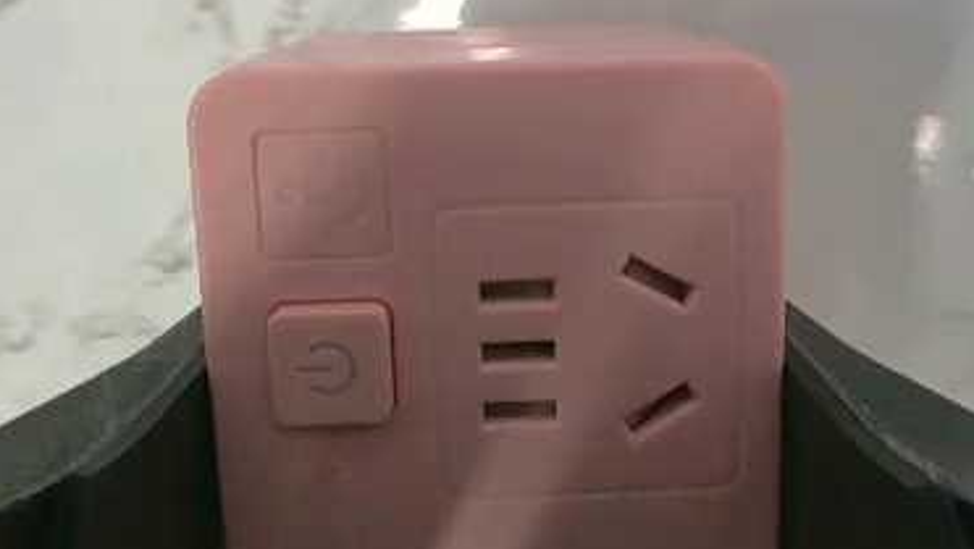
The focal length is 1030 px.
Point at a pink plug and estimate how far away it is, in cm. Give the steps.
Pixel: (494, 245)
Edge pixels: (206, 333), (781, 308)
Size in pixels = √((781 − 206)² + (333 − 308)²) = 576 px
Actual size ≈ 5.8 cm
Depth = focal length × actual size / size in pixels = 1030 × 5.8 / 576 = 10.4 cm
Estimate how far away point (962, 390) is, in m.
0.18
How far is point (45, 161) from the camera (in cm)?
22.0
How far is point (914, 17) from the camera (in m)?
0.17
